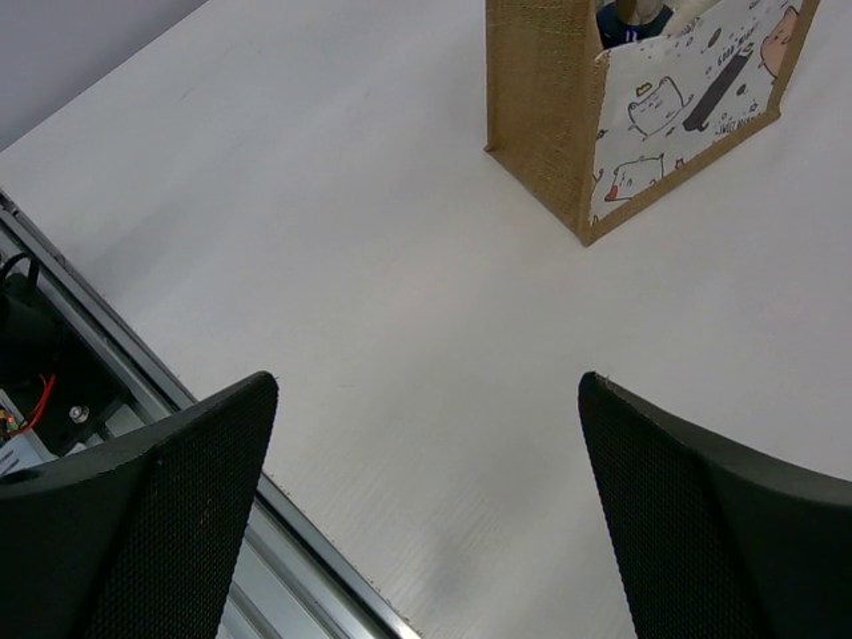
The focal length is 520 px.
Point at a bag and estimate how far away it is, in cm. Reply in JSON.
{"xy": [599, 129], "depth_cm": 33.2}
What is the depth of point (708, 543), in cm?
8.0
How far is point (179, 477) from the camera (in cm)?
9.5
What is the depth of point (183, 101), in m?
0.582
